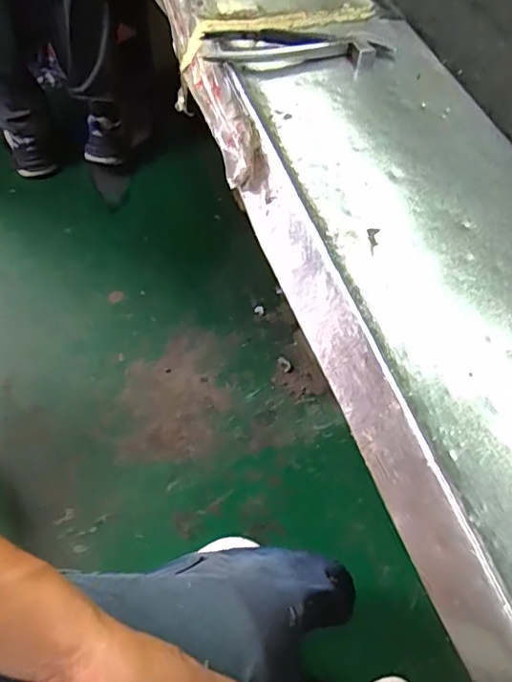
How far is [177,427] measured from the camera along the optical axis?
1064mm

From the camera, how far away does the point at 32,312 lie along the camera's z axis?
1163 mm

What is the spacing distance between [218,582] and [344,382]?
0.21 m

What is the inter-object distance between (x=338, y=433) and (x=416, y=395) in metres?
0.76

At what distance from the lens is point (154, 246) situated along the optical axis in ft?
4.36

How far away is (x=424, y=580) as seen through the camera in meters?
0.32

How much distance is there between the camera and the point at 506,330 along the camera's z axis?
1.260 feet

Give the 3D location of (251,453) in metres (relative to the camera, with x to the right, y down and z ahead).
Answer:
(-0.008, 0.219, 1.057)

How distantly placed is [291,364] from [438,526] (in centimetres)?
85.6

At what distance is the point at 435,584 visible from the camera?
313mm

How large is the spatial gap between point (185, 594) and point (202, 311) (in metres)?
0.84

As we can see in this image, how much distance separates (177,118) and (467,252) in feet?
3.83

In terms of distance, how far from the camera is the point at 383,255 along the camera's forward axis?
1.367 ft

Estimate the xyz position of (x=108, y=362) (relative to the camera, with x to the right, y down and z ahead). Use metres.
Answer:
(-0.306, 0.045, 1.123)

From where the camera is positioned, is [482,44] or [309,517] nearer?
[482,44]

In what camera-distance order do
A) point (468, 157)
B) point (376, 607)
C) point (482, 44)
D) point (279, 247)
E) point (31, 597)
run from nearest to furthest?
point (31, 597), point (279, 247), point (468, 157), point (482, 44), point (376, 607)

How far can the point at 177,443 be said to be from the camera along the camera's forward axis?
1.04 m

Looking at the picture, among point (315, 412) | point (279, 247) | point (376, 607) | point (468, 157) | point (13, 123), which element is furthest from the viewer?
point (13, 123)

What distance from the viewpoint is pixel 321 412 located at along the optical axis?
111.4 centimetres

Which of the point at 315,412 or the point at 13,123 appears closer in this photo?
the point at 315,412

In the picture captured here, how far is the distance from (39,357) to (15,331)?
84 mm

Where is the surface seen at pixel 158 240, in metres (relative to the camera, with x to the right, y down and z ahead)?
(-0.243, -0.250, 1.346)

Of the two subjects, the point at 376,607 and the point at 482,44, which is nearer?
the point at 482,44
